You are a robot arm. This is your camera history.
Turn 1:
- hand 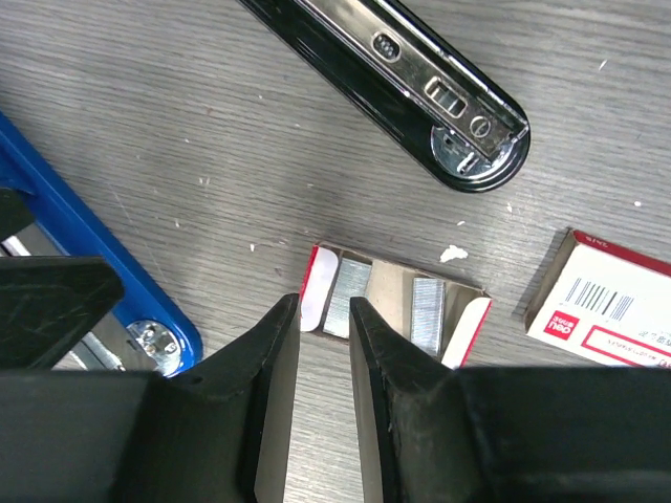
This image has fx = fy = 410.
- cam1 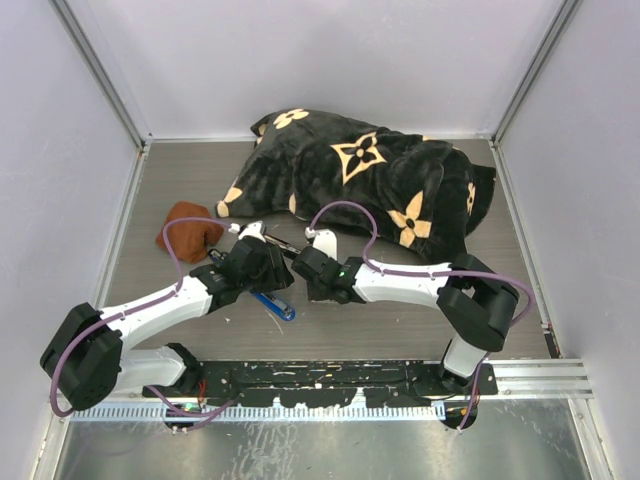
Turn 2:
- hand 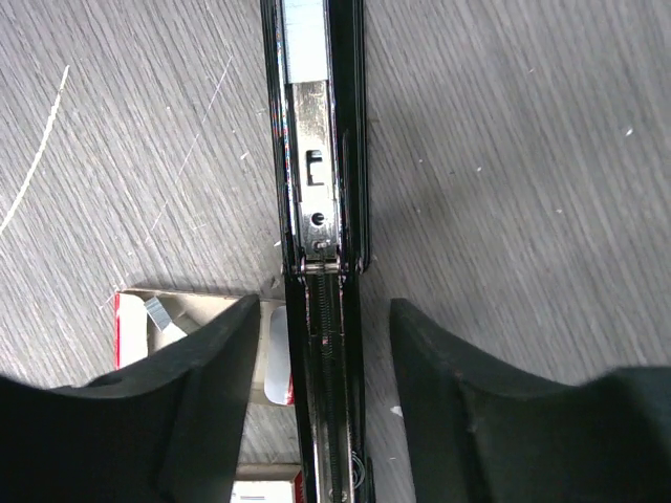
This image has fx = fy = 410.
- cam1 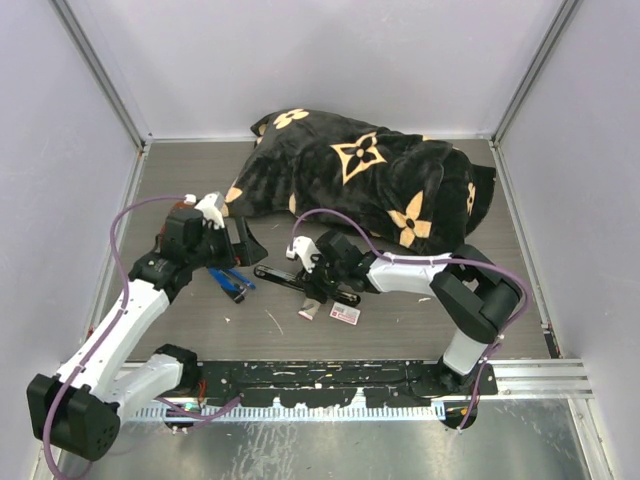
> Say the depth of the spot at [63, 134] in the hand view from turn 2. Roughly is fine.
0.15 m
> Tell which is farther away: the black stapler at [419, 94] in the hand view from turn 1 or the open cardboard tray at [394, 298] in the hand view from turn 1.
the open cardboard tray
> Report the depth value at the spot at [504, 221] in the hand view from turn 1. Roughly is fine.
0.16 m
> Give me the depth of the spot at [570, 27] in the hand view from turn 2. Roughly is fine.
0.14 m
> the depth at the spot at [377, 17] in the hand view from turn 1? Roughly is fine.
0.12 m
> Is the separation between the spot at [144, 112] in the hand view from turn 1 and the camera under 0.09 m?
no
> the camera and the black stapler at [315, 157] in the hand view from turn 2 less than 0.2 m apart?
yes
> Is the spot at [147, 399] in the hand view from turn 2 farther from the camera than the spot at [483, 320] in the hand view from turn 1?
no
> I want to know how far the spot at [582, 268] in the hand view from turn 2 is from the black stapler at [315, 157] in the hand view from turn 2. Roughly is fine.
0.11 m
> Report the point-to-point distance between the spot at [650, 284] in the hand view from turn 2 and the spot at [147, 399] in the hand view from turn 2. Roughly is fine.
0.17 m
